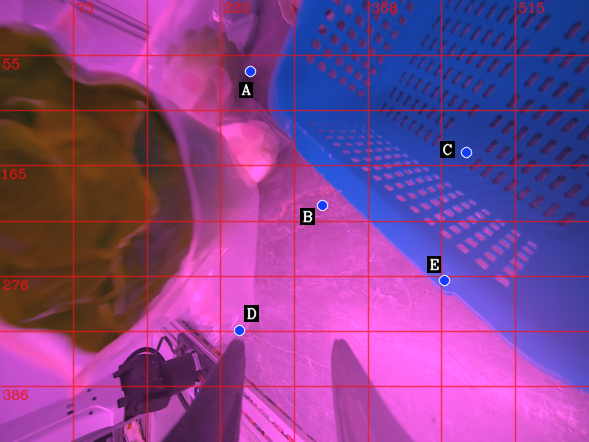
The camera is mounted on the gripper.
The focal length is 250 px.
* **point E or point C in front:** point E
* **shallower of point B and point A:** point B
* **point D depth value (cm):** 42.8
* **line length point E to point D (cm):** 37.6
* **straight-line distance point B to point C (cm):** 15.1
